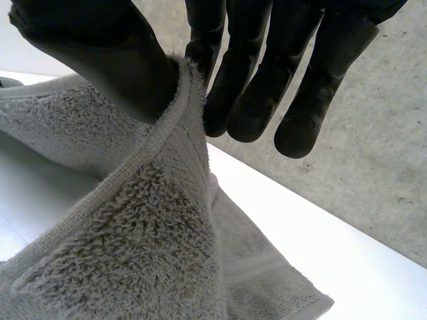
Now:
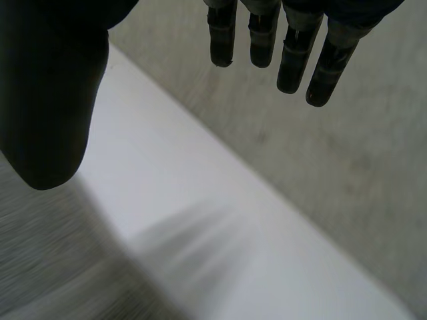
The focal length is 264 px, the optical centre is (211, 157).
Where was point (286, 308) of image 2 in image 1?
out of view
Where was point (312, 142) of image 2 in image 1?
[355, 164]
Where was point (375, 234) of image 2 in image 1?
out of view
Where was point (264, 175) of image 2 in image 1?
[315, 201]
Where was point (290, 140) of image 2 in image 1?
[333, 166]
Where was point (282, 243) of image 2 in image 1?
[354, 262]
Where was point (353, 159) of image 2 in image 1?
[397, 173]
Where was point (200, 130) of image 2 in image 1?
[248, 171]
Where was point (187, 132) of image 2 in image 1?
[240, 176]
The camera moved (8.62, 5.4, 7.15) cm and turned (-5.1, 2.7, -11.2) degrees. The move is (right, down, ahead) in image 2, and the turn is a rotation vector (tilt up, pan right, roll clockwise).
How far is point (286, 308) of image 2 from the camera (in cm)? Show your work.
In image 1: out of view, so can't triangulate
Depth ≈ 35.3 cm
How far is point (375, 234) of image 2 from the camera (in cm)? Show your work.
In image 1: out of view, so can't triangulate
Depth ≈ 49.7 cm
